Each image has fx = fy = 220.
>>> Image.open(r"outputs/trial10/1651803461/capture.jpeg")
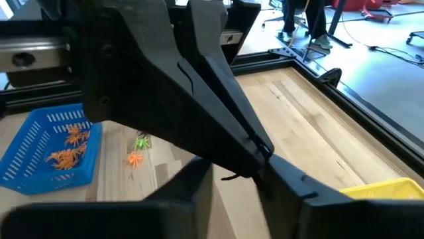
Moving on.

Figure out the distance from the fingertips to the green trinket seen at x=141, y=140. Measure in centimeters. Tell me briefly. Looks like 32.5 cm.
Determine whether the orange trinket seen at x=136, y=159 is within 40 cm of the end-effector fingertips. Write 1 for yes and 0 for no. 1
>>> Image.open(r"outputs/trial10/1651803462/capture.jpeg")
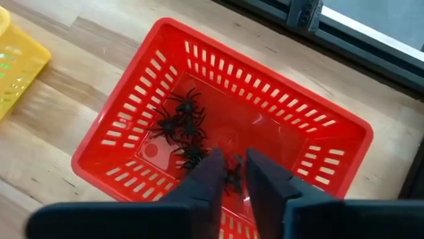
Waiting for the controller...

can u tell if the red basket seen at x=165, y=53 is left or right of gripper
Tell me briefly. Easy: left.
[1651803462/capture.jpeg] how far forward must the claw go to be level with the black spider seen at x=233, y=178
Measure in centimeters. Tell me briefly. Approximately 5.6 cm.
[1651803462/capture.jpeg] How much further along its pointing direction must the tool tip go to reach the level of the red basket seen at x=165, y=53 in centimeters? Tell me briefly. About 6.8 cm along the axis.
